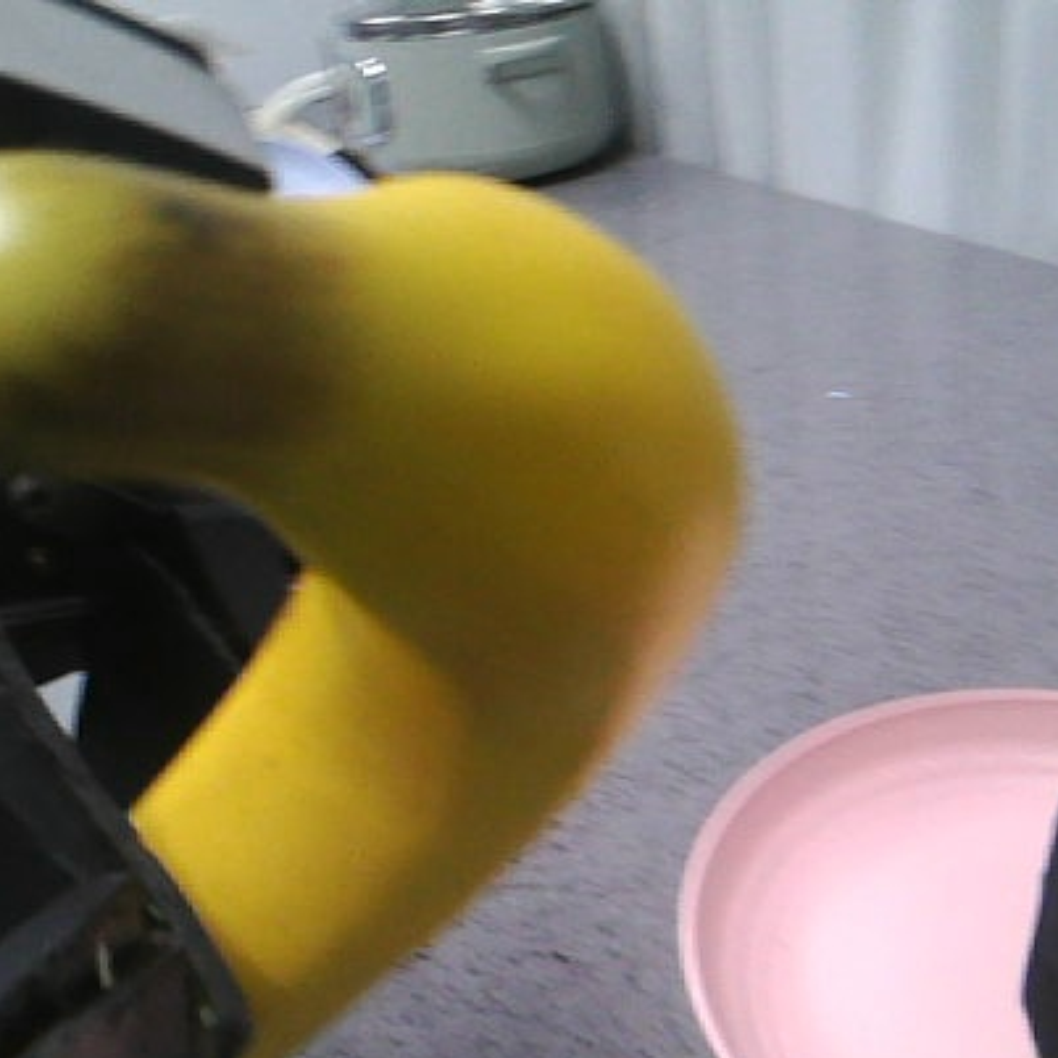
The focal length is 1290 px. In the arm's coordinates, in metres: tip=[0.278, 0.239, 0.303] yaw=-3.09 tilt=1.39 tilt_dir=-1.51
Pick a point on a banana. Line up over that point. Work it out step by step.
Banana: at (448, 382)
Going straight down, the gripper lands at: (604, 956)
Error right in the picture: about -0.006 m
Error up in the picture: about 0.002 m
Picture right, in the arm's axes = (cos(yaw), sin(yaw)) = (cos(-3.09), sin(-3.09)) = (-0.999, -0.052)
Picture up, in the arm's axes = (-sin(yaw), cos(yaw)) = (0.052, -0.999)
Move = error right * picture right + error up * picture up = -0.006 * (-0.999, -0.052) + 0.002 * (0.052, -0.999) = (0.006, -0.002) m
New position = tip + move = (0.278, 0.239) + (0.006, -0.002) = (0.284, 0.237) m
Length of the move = sqrt(0.006^2 + (-0.002)^2) = 0.006 m
Lined up already (within 0.02 m)? 0.006 < 0.02, so yes
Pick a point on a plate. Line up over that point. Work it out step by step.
Plate: at (861, 875)
Going straight down, the gripper lands at: (604, 956)
Error right in the picture: about 0.065 m
Error up in the picture: about 0.209 m
Picture right, in the arm's axes = (cos(yaw), sin(yaw)) = (cos(-3.09), sin(-3.09)) = (-0.999, -0.052)
Picture up, in the arm's axes = (-sin(yaw), cos(yaw)) = (0.052, -0.999)
Move = error right * picture right + error up * picture up = 0.065 * (-0.999, -0.052) + 0.209 * (0.052, -0.999) = (-0.054, -0.212) m
New position = tip + move = (0.278, 0.239) + (-0.054, -0.212) = (0.224, 0.027) m
Length of the move = sqrt((-0.054)^2 + (-0.212)^2) = 0.219 m
Lined up already (within 0.02 m)? 0.219 >= 0.02, so no
